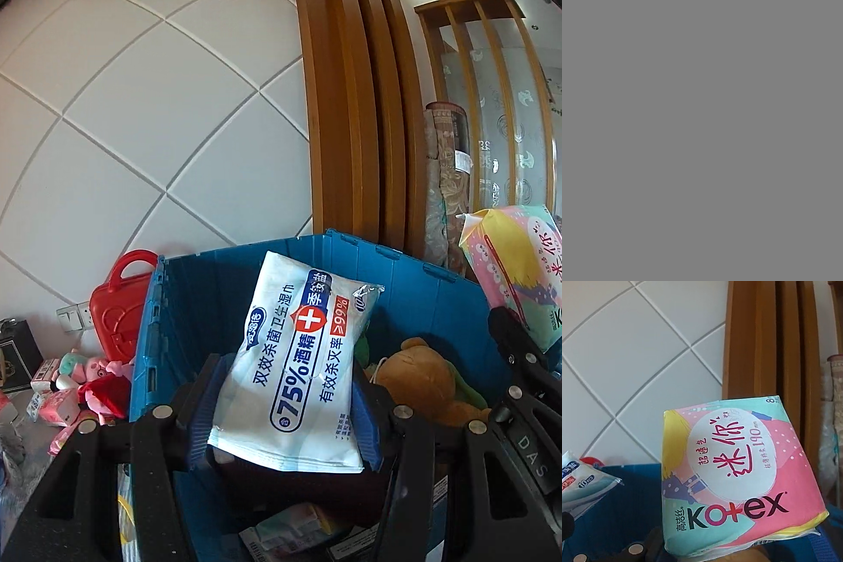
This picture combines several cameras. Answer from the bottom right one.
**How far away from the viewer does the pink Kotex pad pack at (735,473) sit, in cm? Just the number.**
8.5

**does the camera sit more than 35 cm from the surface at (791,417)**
yes

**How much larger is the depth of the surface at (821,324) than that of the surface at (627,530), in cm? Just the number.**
56.4

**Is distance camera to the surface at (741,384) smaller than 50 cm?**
no

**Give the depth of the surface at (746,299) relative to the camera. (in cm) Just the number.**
80.1

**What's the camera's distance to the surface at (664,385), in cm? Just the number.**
81.8

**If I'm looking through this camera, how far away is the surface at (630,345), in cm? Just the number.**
77.1

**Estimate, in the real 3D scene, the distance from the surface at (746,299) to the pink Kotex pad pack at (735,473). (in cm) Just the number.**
92.7

